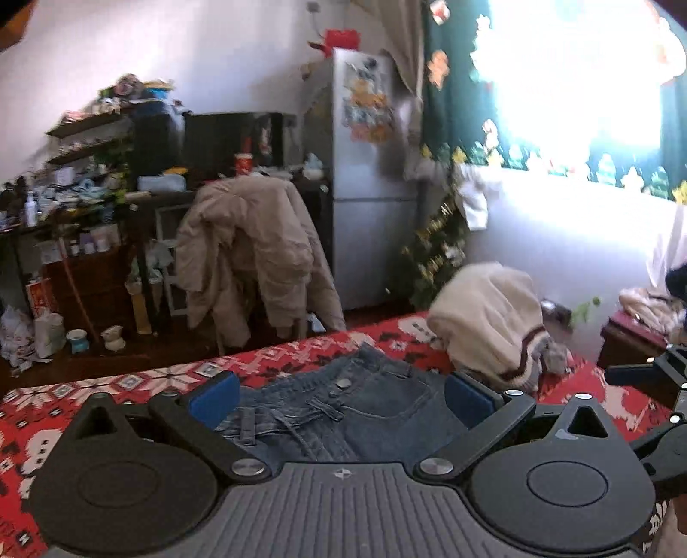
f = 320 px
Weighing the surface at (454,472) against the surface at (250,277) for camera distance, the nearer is the surface at (454,472).
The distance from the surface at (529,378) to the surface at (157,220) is 178.2 centimetres.
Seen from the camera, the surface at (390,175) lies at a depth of 155.2 centimetres.
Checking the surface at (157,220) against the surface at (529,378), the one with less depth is the surface at (529,378).
